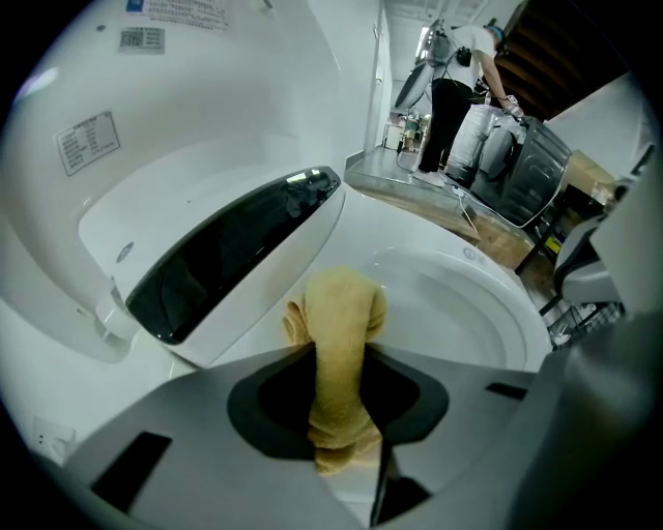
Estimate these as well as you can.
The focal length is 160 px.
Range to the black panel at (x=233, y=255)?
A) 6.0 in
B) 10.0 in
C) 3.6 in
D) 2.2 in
C) 3.6 in

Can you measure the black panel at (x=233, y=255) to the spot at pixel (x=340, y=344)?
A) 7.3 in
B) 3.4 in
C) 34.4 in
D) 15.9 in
B) 3.4 in

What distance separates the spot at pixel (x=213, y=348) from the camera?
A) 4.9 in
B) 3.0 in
B) 3.0 in

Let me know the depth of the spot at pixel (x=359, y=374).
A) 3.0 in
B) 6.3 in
A) 3.0 in

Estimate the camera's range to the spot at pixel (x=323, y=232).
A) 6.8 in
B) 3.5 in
A) 6.8 in

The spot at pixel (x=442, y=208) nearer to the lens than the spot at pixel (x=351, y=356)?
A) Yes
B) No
B) No

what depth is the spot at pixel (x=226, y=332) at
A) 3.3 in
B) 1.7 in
A) 3.3 in

